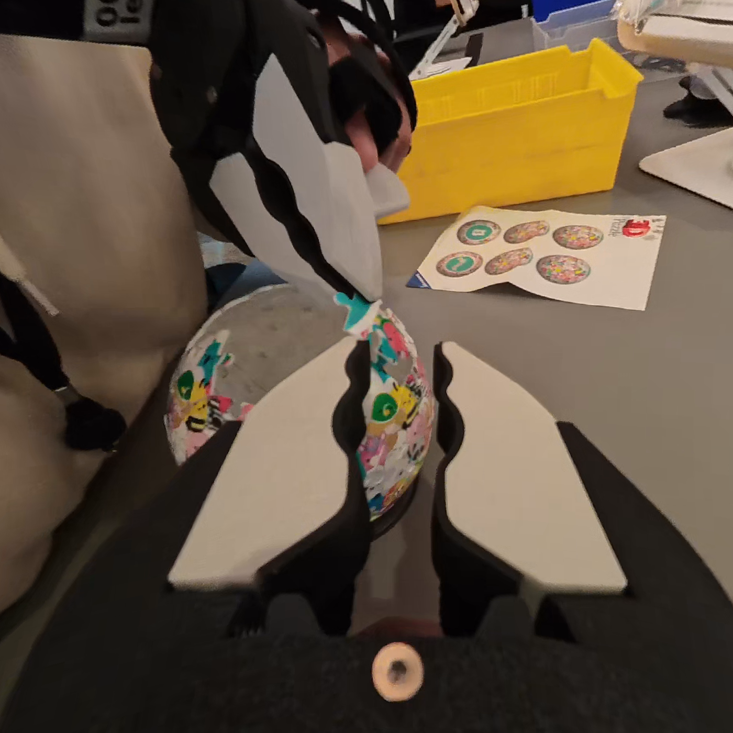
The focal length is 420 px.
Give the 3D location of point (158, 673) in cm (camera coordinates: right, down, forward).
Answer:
(-2.5, 3.8, 5.3)

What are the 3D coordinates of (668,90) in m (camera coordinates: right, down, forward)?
(0.459, -0.414, 0.611)

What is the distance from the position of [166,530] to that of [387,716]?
4.5cm

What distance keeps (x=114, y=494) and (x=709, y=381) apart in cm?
40.5

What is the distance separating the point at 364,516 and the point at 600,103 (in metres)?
0.462

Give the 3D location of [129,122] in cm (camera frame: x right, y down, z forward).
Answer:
(-16.2, -16.8, 31.7)

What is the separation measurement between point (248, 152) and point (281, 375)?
91mm

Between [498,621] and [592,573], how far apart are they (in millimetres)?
17

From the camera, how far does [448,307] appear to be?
1.210 feet

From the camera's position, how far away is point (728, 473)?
7.95 inches

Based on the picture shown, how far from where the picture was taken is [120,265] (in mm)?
318

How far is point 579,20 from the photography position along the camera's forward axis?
81.1 centimetres

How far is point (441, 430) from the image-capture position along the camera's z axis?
0.103 metres

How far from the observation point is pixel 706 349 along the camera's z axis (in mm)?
261

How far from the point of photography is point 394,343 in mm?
174

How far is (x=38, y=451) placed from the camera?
270 mm

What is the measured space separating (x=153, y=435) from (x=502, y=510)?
13.43 inches

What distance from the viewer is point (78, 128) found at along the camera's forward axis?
0.282 meters
